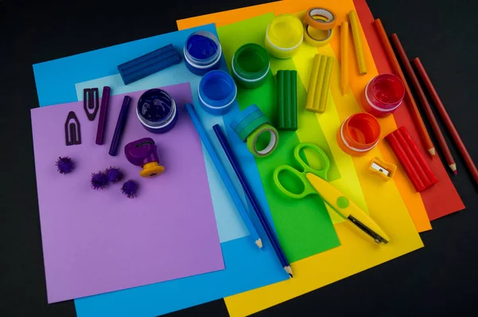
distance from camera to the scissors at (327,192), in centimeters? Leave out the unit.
41.9
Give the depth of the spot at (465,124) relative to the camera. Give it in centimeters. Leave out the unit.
46.4
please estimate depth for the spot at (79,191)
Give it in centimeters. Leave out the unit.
43.1
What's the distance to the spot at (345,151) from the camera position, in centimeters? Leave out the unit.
44.5
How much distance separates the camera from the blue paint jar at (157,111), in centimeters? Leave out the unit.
43.6
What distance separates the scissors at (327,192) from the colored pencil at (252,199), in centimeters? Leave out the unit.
6.8
